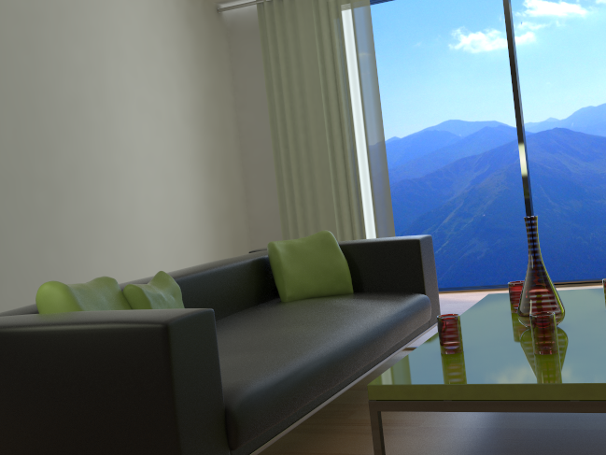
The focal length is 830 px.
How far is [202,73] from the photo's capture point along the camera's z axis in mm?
6812

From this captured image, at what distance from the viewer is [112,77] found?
5.72 metres

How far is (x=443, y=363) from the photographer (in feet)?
8.40

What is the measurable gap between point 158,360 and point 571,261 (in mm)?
10868

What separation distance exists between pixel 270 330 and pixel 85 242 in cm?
231

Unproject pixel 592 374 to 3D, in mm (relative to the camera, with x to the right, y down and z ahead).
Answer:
(780, 394, 2233)

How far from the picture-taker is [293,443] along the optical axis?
3098mm

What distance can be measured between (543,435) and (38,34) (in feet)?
12.6

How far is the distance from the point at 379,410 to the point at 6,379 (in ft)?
3.52

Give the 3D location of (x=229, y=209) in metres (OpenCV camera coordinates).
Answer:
(-0.63, -0.15, 7.04)

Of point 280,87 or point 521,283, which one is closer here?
point 521,283

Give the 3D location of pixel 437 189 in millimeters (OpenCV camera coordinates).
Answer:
(2041, -582, 12524)

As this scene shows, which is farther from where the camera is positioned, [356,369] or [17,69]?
[17,69]

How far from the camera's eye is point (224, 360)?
290 cm

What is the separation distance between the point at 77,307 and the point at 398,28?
10504mm

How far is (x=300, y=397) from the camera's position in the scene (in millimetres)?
2765

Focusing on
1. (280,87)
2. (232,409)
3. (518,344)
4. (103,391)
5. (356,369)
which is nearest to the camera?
(103,391)

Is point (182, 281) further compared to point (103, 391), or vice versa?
point (182, 281)

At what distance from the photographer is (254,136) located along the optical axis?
23.7ft

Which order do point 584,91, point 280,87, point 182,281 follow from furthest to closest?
point 584,91 → point 280,87 → point 182,281

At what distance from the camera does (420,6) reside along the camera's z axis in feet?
40.7

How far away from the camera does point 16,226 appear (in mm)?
4802

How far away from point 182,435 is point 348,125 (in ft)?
15.7
